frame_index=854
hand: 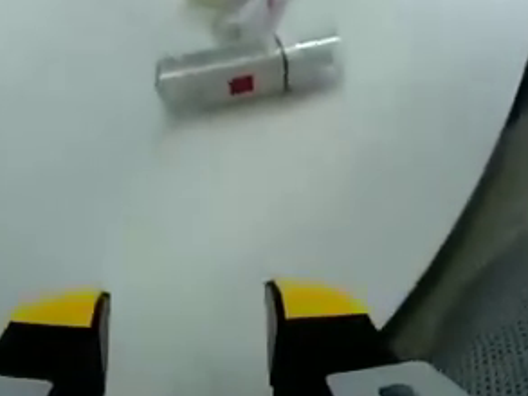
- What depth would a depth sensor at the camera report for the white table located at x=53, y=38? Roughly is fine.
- The scene depth at the white table located at x=53, y=38 is 29 centimeters.
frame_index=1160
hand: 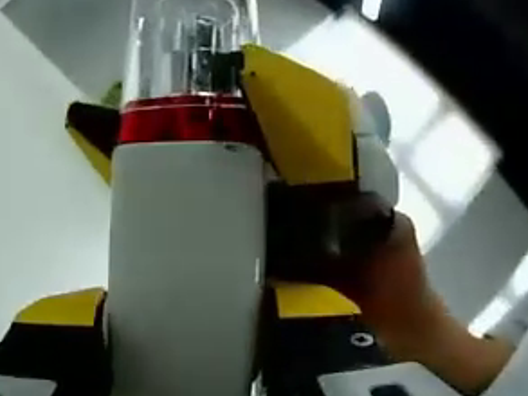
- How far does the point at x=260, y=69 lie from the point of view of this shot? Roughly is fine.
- The point at x=260, y=69 sits 8 centimeters from the camera.
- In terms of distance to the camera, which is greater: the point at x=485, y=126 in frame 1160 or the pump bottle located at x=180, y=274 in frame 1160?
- As for the point at x=485, y=126 in frame 1160 and the pump bottle located at x=180, y=274 in frame 1160, the farther away is the point at x=485, y=126 in frame 1160.
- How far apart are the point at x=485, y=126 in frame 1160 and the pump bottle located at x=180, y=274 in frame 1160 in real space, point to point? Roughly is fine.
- Measured point to point, the point at x=485, y=126 in frame 1160 and the pump bottle located at x=180, y=274 in frame 1160 are 320 centimeters apart.
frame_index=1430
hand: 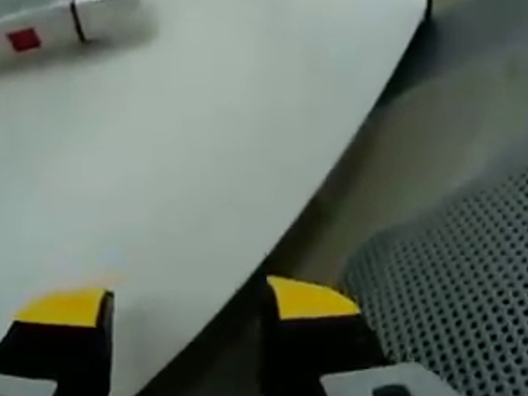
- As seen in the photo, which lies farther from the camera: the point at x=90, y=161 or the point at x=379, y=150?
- Of the point at x=90, y=161 and the point at x=379, y=150, the one with the larger depth is the point at x=379, y=150.
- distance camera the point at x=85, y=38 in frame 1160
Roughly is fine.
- The point at x=85, y=38 in frame 1160 is at a depth of 273 centimeters.
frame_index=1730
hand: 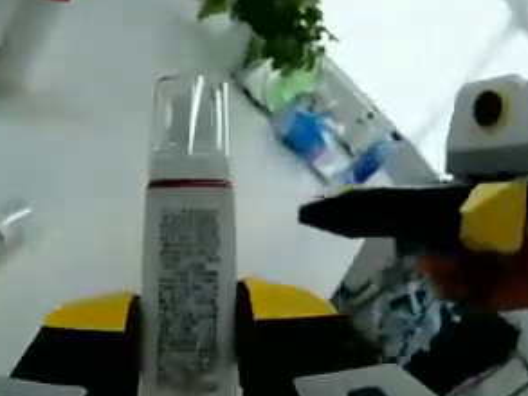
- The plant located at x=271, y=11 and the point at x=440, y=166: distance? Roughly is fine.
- The distance from the plant located at x=271, y=11 to the point at x=440, y=166 is 170 centimeters.
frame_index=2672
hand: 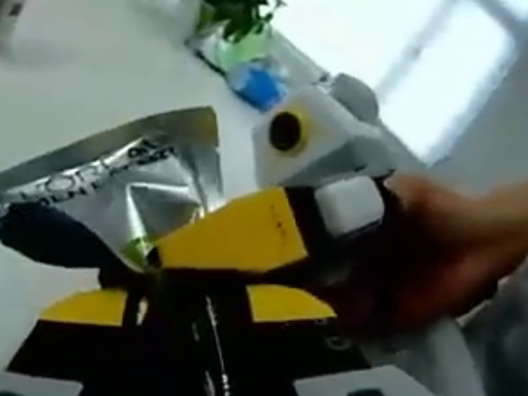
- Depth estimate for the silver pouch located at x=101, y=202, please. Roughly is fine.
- From the viewpoint of this photo, the silver pouch located at x=101, y=202 is 12 centimeters away.
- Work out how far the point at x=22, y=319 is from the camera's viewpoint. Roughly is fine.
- The distance between the camera and the point at x=22, y=319 comes out to 18 centimeters.
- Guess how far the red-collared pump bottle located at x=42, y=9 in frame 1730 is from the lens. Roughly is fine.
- The camera sees the red-collared pump bottle located at x=42, y=9 in frame 1730 at a depth of 27 centimeters.
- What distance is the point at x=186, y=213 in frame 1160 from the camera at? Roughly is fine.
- The point at x=186, y=213 in frame 1160 lies at roughly 9 centimeters from the camera.
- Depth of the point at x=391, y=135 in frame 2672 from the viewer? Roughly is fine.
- In camera coordinates, the point at x=391, y=135 in frame 2672 has a depth of 232 centimeters.
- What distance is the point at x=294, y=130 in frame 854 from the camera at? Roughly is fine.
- The camera is separated from the point at x=294, y=130 in frame 854 by 23 centimeters.
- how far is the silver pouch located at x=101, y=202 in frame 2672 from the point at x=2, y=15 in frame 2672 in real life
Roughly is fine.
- The distance separating the point at x=2, y=15 in frame 2672 and the silver pouch located at x=101, y=202 in frame 2672 is roughly 32 centimeters.
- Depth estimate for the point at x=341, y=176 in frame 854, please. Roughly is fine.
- The camera sees the point at x=341, y=176 in frame 854 at a depth of 22 centimeters.
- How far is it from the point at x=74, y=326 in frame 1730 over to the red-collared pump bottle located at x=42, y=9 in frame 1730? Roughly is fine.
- The distance from the point at x=74, y=326 in frame 1730 to the red-collared pump bottle located at x=42, y=9 in frame 1730 is 31 centimeters.
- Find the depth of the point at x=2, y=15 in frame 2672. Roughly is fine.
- The scene depth at the point at x=2, y=15 in frame 2672 is 28 centimeters.
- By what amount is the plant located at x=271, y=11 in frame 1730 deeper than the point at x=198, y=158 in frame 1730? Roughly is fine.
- The depth of the plant located at x=271, y=11 in frame 1730 exceeds that of the point at x=198, y=158 in frame 1730 by 79 centimeters.
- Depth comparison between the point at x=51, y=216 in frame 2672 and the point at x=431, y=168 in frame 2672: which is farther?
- Given the point at x=51, y=216 in frame 2672 and the point at x=431, y=168 in frame 2672, the farther one from the lens is the point at x=431, y=168 in frame 2672.
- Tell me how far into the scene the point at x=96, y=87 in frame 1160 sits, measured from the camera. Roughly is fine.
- The range from the camera to the point at x=96, y=87 in frame 1160 is 266 centimeters.
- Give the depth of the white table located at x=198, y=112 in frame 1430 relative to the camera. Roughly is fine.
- The depth of the white table located at x=198, y=112 in frame 1430 is 17 centimeters.
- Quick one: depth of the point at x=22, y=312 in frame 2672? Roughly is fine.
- The range from the camera to the point at x=22, y=312 in frame 2672 is 18 centimeters.
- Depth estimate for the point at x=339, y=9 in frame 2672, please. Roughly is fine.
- The point at x=339, y=9 in frame 2672 has a depth from the camera of 220 centimeters.
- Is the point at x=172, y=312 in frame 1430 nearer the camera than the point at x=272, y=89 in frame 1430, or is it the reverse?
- Between the point at x=172, y=312 in frame 1430 and the point at x=272, y=89 in frame 1430, the one closer to the camera is the point at x=172, y=312 in frame 1430.
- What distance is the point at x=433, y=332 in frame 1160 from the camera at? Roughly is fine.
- The estimated depth of the point at x=433, y=332 in frame 1160 from the camera is 20 centimeters.
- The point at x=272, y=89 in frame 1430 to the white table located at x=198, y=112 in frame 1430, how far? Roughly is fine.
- Taking depth into account, the point at x=272, y=89 in frame 1430 and the white table located at x=198, y=112 in frame 1430 are 4 centimeters apart.
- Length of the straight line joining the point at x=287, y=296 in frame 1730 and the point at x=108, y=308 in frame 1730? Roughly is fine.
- A string stretched from the point at x=287, y=296 in frame 1730 to the point at x=108, y=308 in frame 1730 would measure 5 centimeters.
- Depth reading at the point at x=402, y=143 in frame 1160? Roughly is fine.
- The image puts the point at x=402, y=143 in frame 1160 at a depth of 264 centimeters.
